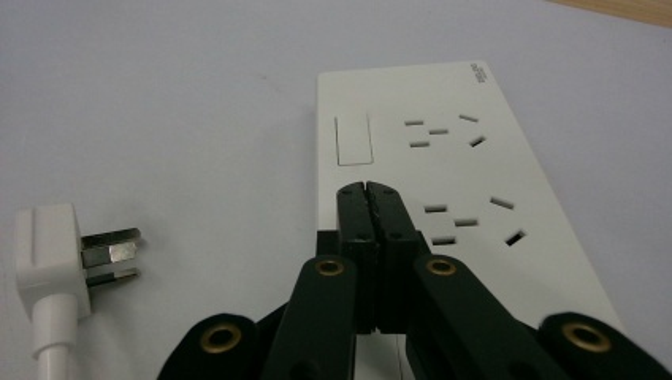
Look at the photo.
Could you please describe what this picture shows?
A black robotic gripper is positioned over a white panel with electrical sockets on a pale surface, with a white plug lying to the left.
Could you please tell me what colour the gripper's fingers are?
The gripper's fingers are black.
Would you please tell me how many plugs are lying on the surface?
There is one plug.
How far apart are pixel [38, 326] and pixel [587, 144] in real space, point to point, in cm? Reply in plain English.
Looks like 23.1 centimeters.
